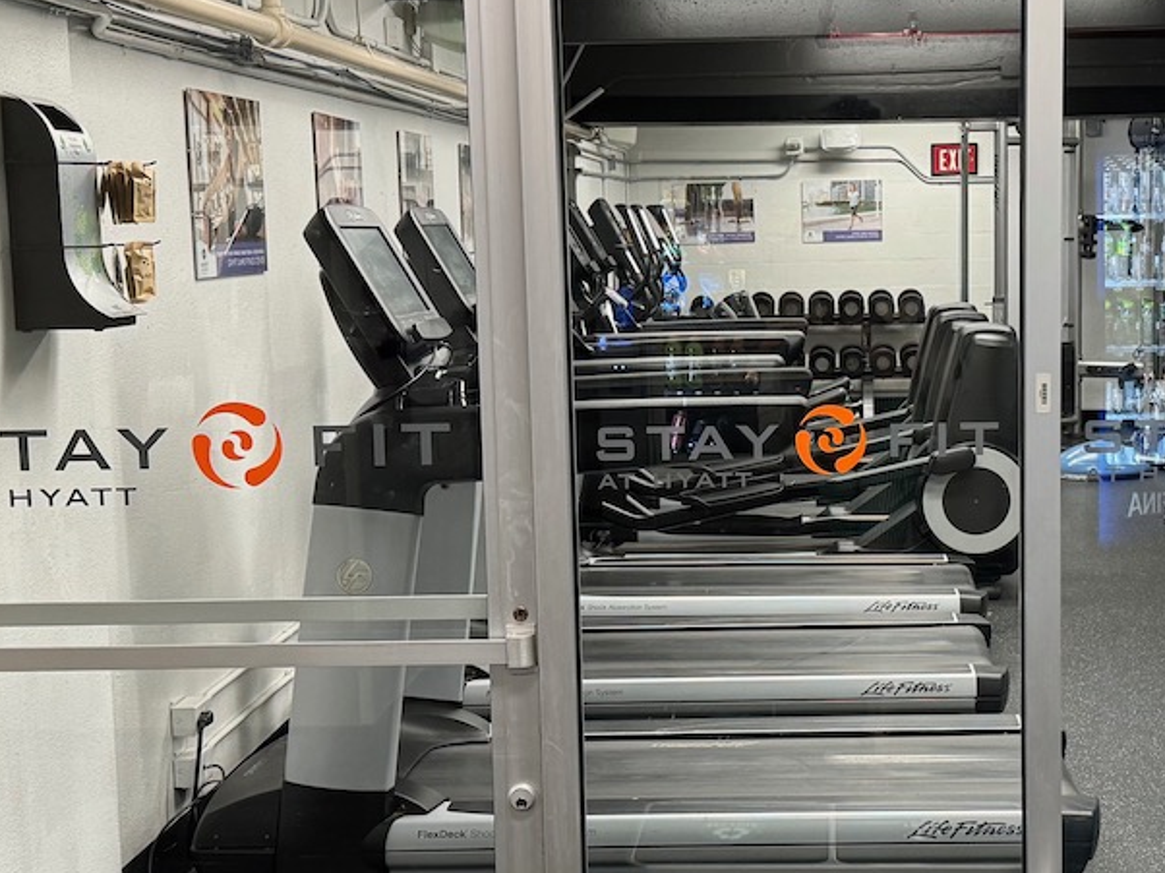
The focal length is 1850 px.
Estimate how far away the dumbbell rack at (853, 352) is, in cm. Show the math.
Edges: (796, 351), (915, 359)
Actual size ≈ 20.1 cm
Size in pixels = √((915 - 796)² + (359 - 351)²) = 119 px
Distance = focal length × actual size / size in pixels = 1850 × 20.1 / 119 = 312.5 cm
